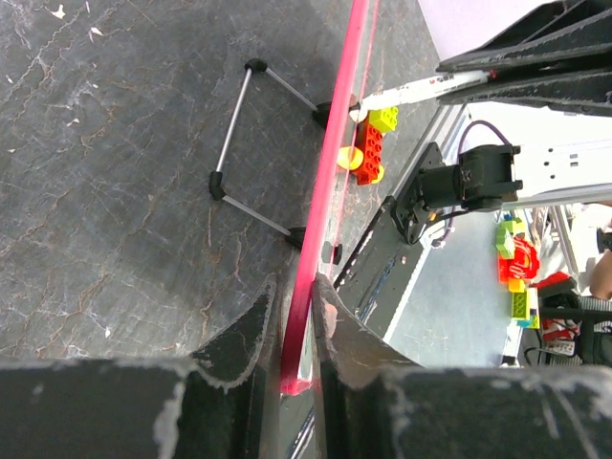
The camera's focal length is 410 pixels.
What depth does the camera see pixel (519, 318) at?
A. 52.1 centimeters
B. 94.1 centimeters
B

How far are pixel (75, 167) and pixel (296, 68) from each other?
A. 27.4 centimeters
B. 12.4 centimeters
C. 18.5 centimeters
A

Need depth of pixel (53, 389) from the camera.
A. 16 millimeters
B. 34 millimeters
B

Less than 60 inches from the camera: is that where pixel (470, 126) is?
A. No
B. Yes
B

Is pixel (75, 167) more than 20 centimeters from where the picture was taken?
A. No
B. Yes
B

